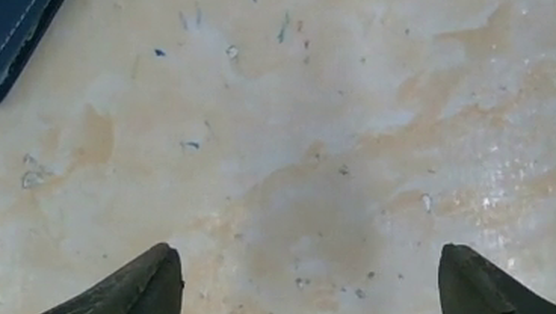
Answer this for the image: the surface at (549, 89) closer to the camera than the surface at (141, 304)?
No
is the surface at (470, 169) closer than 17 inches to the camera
Yes
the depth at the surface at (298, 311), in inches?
9.0 inches
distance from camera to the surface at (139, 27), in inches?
9.2 inches
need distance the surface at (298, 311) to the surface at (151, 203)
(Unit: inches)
2.5 inches
